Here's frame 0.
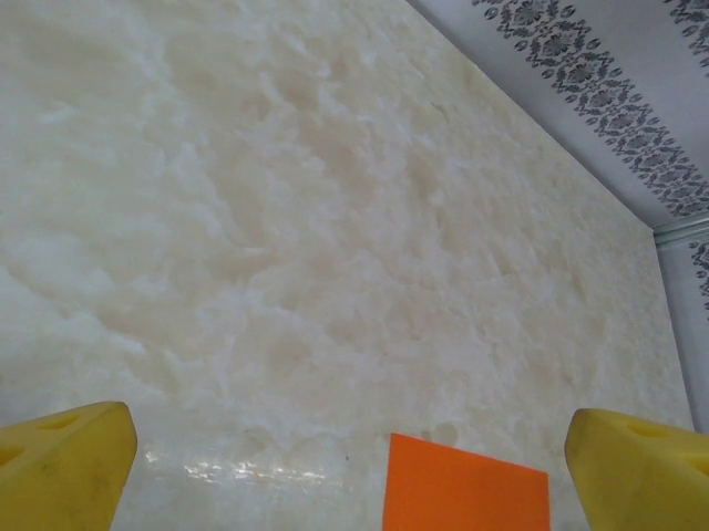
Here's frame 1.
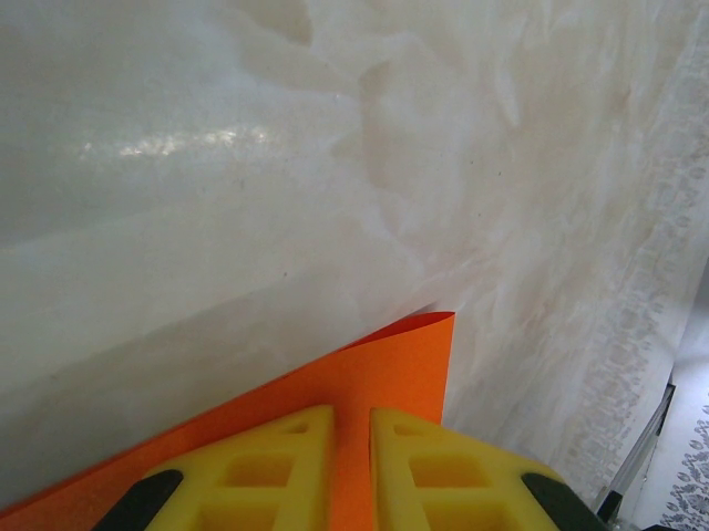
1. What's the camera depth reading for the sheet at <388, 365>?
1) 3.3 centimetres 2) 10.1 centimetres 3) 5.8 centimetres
2
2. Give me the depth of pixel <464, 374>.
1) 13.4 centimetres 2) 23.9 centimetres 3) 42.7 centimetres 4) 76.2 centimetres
1
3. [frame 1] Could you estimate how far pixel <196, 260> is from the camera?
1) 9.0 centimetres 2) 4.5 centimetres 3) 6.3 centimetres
3
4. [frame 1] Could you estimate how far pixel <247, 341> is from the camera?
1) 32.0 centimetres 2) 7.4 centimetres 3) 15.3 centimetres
2
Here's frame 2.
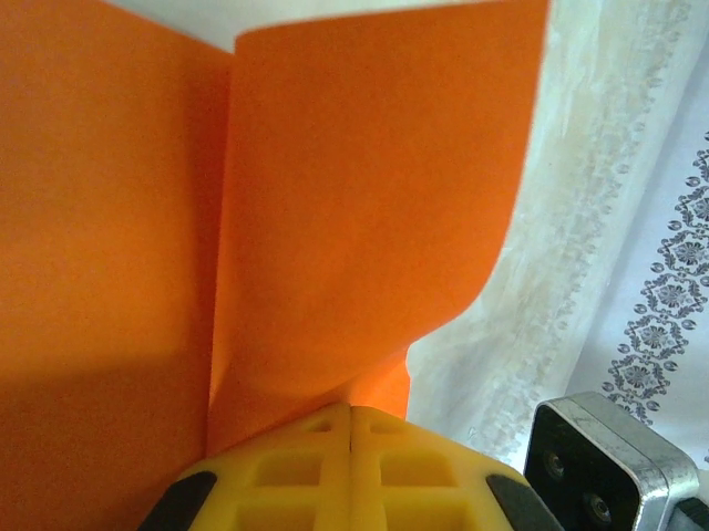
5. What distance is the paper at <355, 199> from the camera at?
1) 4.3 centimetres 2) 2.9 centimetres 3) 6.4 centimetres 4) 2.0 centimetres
3
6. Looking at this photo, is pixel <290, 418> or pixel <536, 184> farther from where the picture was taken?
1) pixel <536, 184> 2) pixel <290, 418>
1
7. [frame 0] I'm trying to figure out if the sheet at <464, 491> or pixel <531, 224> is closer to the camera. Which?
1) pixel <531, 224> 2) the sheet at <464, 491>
2
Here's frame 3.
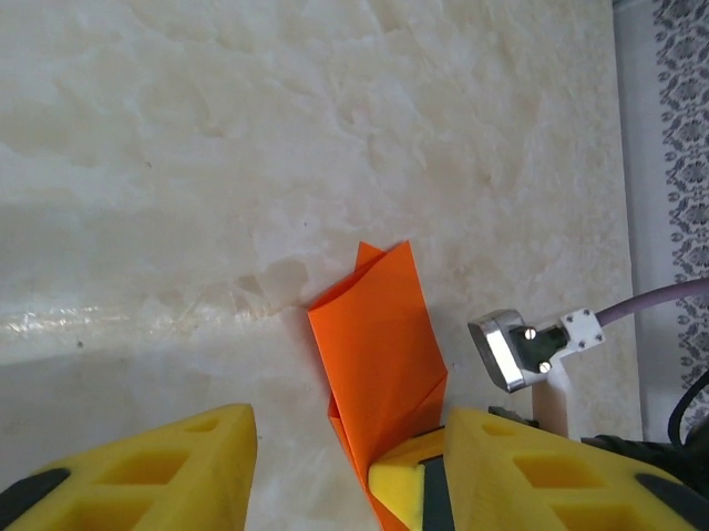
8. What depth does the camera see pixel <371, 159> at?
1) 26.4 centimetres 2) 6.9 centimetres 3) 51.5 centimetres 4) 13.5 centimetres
1
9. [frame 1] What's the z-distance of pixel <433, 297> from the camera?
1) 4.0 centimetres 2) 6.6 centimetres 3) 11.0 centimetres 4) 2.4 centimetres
3
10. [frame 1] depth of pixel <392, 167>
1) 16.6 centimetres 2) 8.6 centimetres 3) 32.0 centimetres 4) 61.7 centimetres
2
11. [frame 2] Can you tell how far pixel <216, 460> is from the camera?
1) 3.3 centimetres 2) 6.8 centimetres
2
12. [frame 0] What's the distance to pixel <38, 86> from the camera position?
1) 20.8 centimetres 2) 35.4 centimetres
1
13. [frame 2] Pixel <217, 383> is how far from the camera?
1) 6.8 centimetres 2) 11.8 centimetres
1
